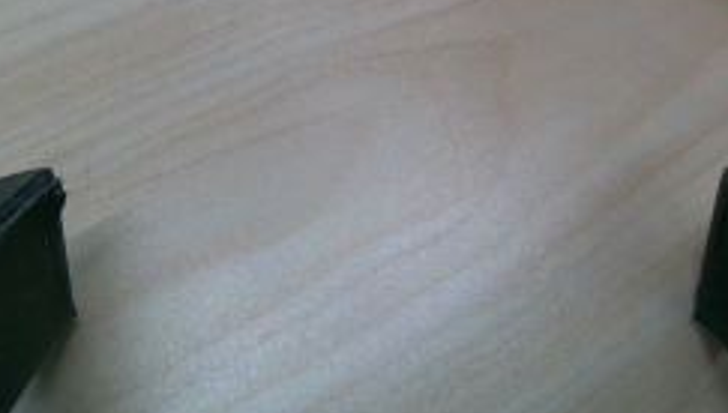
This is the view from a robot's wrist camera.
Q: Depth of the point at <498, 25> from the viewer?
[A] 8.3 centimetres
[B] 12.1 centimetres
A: [B]
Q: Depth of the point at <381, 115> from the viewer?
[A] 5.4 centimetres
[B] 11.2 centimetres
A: [B]
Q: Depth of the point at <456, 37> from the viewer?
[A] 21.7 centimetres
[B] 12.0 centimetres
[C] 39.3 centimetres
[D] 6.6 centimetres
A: [B]
